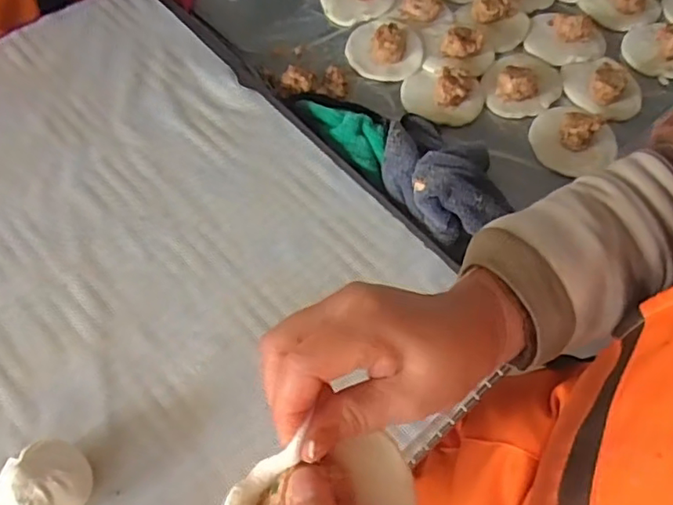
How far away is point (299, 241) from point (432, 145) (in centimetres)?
16.5

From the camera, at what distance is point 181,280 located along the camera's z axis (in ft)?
1.608

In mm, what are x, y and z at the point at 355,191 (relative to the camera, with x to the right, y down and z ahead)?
(18, -55, 521)

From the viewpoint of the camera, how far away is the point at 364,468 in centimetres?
25.6

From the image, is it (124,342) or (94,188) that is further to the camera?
(94,188)

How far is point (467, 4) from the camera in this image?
2.287 ft

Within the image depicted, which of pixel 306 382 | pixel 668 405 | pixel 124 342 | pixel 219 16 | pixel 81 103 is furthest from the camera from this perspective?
pixel 219 16

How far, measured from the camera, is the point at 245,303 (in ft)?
1.563

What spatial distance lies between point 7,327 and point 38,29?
1.129ft

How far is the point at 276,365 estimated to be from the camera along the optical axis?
24.9 centimetres

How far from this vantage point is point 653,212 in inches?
11.91

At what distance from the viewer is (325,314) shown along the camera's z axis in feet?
0.820

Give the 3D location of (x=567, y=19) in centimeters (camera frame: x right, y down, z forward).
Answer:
(26.0, -26.1, 62.6)

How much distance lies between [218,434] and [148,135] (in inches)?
11.83

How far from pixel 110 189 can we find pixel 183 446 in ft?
0.811

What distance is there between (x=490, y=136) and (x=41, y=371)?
0.460 metres

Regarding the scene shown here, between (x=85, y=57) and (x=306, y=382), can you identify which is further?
(x=85, y=57)

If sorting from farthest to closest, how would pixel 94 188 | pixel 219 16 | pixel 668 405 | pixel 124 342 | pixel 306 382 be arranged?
pixel 219 16 > pixel 94 188 > pixel 124 342 > pixel 306 382 > pixel 668 405

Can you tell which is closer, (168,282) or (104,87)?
(168,282)

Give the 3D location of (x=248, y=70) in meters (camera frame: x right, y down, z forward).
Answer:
(-0.094, -0.196, 0.622)

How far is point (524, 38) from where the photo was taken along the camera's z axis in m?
0.660

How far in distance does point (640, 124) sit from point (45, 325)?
0.610 meters

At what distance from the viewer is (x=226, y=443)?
1.379 ft
